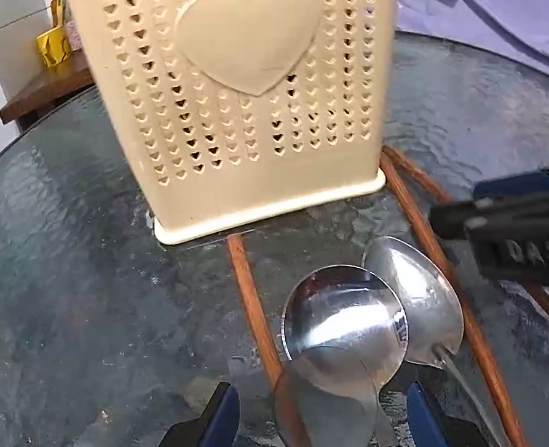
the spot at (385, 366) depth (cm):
12.4
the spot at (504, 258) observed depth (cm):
8.9
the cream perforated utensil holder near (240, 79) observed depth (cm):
15.2
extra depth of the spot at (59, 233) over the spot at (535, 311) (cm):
9.7
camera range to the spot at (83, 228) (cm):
23.3
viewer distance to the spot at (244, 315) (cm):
16.2
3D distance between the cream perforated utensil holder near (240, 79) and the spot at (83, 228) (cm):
15.1
